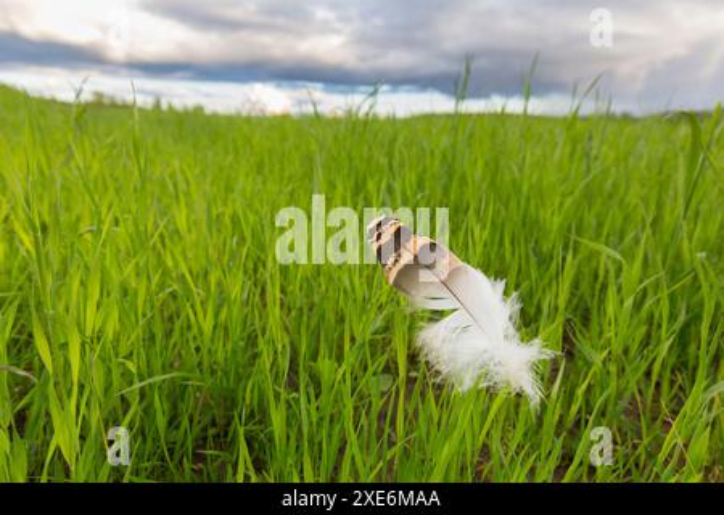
Input: Along the viewing direction, how far away is pixel (303, 245)? Report lengths in meters. No need to be exact.
Output: 0.46m
Input: How far does the camera sit from the feather quill shaft at (470, 319)? Report lengths in meters. No need to be exact.
Output: 0.38m
Input: For the log: distance between pixel (303, 245) and pixel (697, 234)? Report lengths in meters. No need to be exact.
Output: 0.20m
Input: Given 0.3m, is pixel (697, 234) nearer the camera than that?
Output: no
